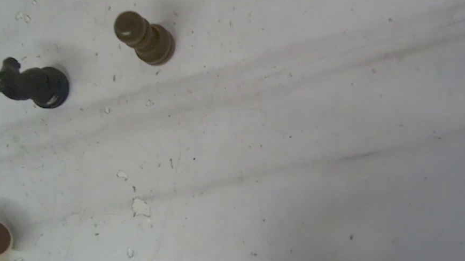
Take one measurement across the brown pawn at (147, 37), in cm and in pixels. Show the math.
True span ≈ 2.5 cm
Endpoints: (121, 13), (169, 58)
Span in the image = √((169 − 121)² + (58 − 13)²) = 66 px
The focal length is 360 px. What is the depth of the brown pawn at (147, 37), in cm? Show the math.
Distance from the camera = focal length × true span ÷ span in the image = 360 × 2.5 ÷ 66 = 13.6 cm
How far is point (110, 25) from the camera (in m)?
0.162
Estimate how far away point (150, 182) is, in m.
0.152
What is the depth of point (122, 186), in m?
0.155
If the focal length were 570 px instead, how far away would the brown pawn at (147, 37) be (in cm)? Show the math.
Distance from the camera = focal length × true span ÷ span in the image = 570 × 2.5 ÷ 66 = 21.6 cm
